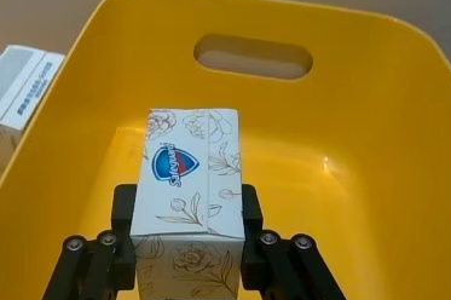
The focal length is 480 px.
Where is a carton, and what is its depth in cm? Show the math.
Pixel: (188, 211)
Endpoints: (134, 206), (240, 202)
Apparent span = sqrt((240 - 134)^2 + (206 - 202)^2) = 106 px
True span ≈ 3.4 cm
Depth = focal length * true span / apparent span = 480 * 3.4 / 106 = 15.4 cm
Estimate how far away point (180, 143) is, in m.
0.168
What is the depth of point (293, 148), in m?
0.359
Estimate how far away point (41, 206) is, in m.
0.222
